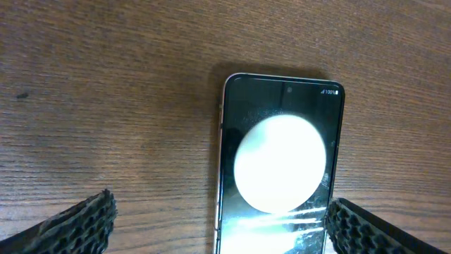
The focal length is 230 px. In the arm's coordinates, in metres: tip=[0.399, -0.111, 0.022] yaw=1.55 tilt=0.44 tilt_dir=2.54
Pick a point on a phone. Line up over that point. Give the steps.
Phone: at (280, 116)
Where the gripper would land: (209, 183)
Error right in the picture ≈ 0.037 m
Error up in the picture ≈ 0.037 m
Picture right, in the arm's axes = (cos(yaw), sin(yaw)) = (cos(1.55), sin(1.55)) = (0.021, 1.000)
Picture up, in the arm's axes = (-sin(yaw), cos(yaw)) = (-1.000, 0.021)
Move = error right * picture right + error up * picture up = 0.037 * (0.021, 1.000) + 0.037 * (-1.000, 0.021) = (-0.036, 0.038) m
Goal = tip + move = (0.399, -0.111) + (-0.036, 0.038) = (0.363, -0.073) m
Length of the move = sqrt((-0.036)^2 + 0.038^2) = 0.052 m
Lined up already (within 0.02 m)? 0.052 >= 0.02, so no
